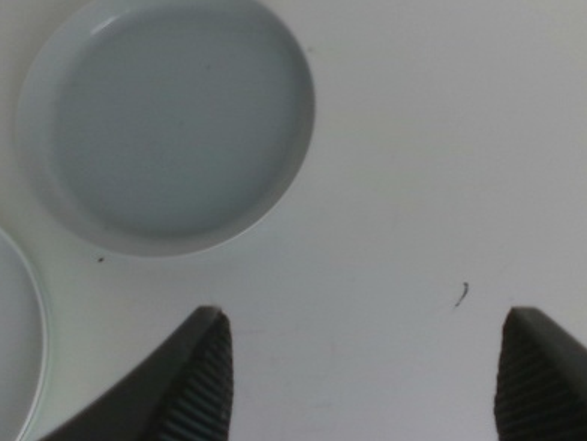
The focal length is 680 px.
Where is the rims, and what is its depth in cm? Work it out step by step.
Position in the image: (165, 117)
Opposite edges: (35, 183), (301, 49)
Size in the image = √((301 - 35)² + (183 - 49)²) = 298 px
Physical size ≈ 18.2 cm
Distance = focal length × physical size / size in the image = 680 × 18.2 / 298 = 41.5 cm
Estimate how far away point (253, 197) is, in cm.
41.0
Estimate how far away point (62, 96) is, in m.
0.44
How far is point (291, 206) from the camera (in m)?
0.41
